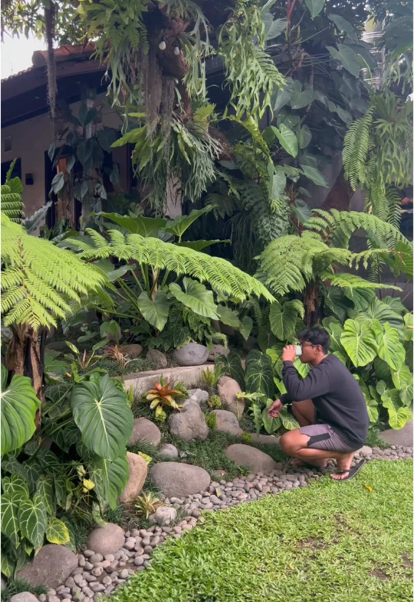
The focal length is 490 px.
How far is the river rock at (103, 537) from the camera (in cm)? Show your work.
Edges: (86, 541), (124, 541)
Actual size ≈ 17.4 cm
Size in pixels = 124 - 86 = 38 px
Depth = focal length · actual size / size in pixels = 490 · 17.4 / 38 = 224.4 cm
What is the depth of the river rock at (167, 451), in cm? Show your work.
Edges: (156, 452), (178, 452)
Actual size ≈ 13.1 cm
Size in pixels = 178 - 156 = 22 px
Depth = focal length · actual size / size in pixels = 490 · 13.1 / 22 = 291.8 cm
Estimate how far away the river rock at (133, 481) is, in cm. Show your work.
Edges: (133, 453), (125, 504)
Actual size ≈ 26.9 cm
Size in pixels = √((133 - 125)² + (504 - 453)²) = 52 px
Depth = focal length · actual size / size in pixels = 490 · 26.9 / 52 = 253.5 cm
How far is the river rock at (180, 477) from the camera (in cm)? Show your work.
Edges: (150, 479), (211, 481)
Actual size ≈ 33.7 cm
Size in pixels = √((211 - 150)² + (481 - 479)²) = 61 px
Depth = focal length · actual size / size in pixels = 490 · 33.7 / 61 = 270.7 cm
